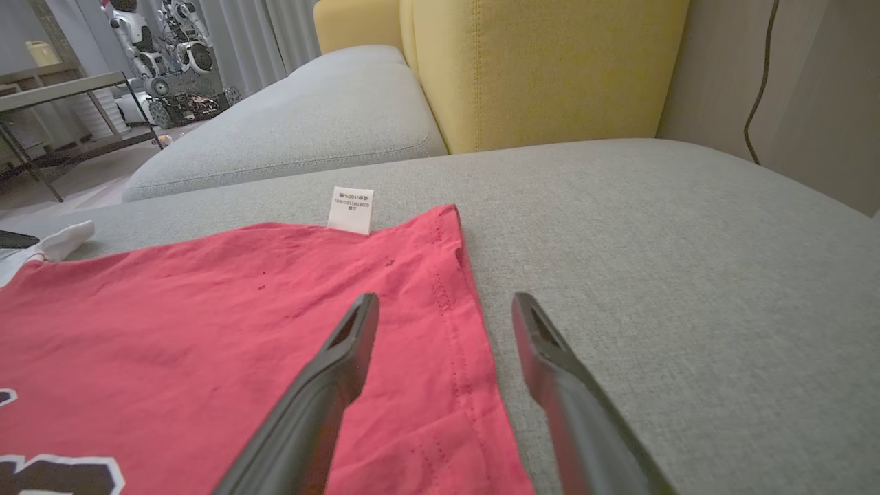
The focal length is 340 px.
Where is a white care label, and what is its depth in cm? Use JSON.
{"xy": [353, 200], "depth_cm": 22.0}
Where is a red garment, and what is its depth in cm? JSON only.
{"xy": [163, 335], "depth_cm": 16.4}
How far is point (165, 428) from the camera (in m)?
0.129
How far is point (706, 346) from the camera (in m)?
0.144
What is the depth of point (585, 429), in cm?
6.5
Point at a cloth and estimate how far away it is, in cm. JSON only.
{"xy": [69, 238], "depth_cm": 24.3}
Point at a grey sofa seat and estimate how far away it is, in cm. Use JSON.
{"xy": [340, 115], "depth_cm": 62.7}
